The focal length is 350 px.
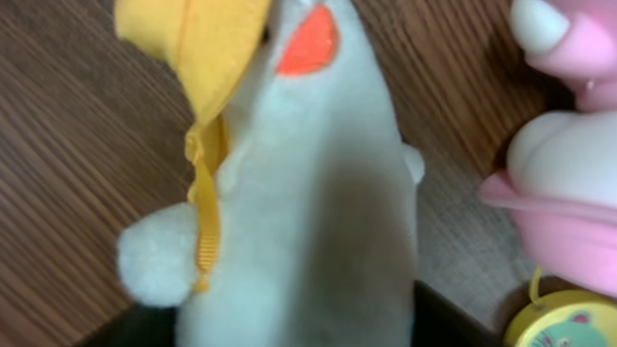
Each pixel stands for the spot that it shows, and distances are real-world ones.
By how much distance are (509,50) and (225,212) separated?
10.7 centimetres

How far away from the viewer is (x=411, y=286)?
0.087m

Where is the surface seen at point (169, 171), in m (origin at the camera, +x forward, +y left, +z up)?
(0.139, 0.056, 0.001)

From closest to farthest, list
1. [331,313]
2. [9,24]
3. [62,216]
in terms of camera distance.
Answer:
[331,313] < [9,24] < [62,216]

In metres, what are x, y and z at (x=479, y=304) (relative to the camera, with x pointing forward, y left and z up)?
(0.158, -0.076, -0.059)

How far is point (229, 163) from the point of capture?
0.268ft

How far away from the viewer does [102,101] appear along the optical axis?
12.9 centimetres

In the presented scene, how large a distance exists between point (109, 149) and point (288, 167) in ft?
0.313

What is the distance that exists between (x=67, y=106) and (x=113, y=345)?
107 millimetres

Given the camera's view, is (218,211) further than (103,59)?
No

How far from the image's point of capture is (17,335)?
7.10 inches

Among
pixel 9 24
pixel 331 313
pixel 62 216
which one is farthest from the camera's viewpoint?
pixel 62 216

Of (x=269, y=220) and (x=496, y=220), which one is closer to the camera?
(x=269, y=220)

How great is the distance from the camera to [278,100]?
80 mm

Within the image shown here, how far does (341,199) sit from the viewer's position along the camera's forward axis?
0.258ft

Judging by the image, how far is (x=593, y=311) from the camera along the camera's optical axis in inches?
5.75

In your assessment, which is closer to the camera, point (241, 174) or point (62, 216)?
point (241, 174)

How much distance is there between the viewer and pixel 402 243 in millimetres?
86

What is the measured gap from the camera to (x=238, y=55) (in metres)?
0.076

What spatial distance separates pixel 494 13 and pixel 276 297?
11.0 cm

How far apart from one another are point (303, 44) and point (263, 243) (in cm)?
4.6

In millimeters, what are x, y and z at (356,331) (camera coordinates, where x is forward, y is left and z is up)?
(74, -10, -33)

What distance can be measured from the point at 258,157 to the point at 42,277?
0.508 ft
